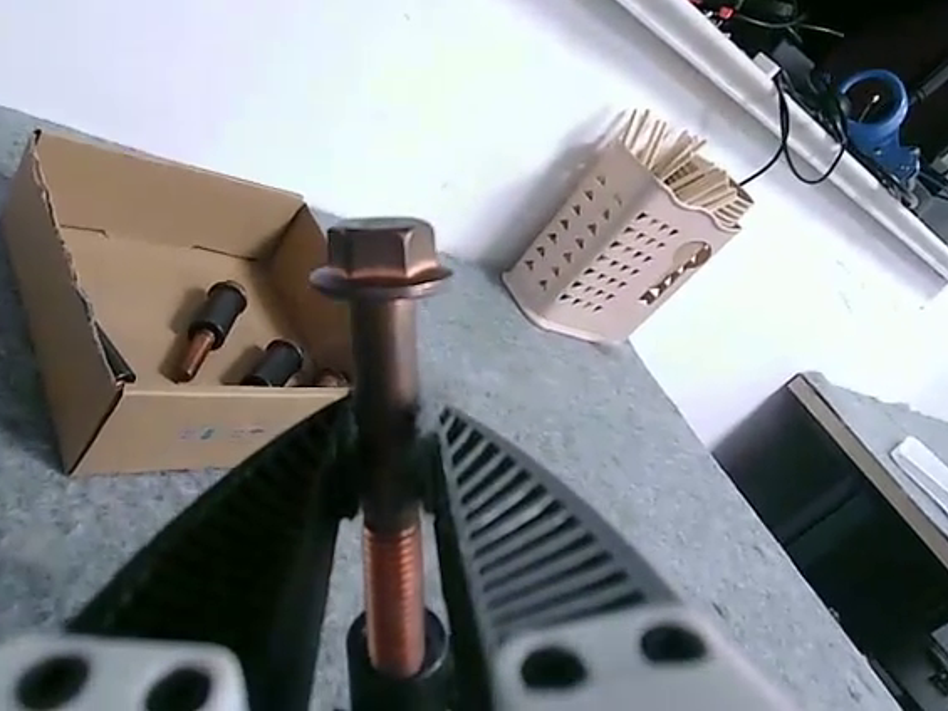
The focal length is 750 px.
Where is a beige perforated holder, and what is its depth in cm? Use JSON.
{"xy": [621, 245], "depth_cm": 66.4}
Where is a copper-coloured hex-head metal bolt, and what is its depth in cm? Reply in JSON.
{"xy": [383, 259], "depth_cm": 10.6}
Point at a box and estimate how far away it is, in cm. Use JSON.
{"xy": [121, 237], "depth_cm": 39.7}
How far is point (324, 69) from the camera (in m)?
0.502
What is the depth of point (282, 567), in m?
0.093
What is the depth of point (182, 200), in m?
0.399
